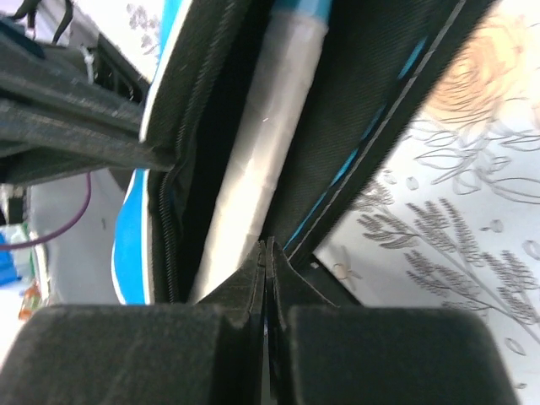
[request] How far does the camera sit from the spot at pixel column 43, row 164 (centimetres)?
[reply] about 12.3 centimetres
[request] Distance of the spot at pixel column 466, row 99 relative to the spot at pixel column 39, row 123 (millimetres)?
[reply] about 141 millimetres
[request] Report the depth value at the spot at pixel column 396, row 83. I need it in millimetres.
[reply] about 135 millimetres
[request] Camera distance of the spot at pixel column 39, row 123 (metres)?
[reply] about 0.089 metres
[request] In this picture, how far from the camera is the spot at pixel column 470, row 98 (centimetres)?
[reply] about 12.1 centimetres
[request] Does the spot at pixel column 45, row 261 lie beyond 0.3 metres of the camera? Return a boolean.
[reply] true
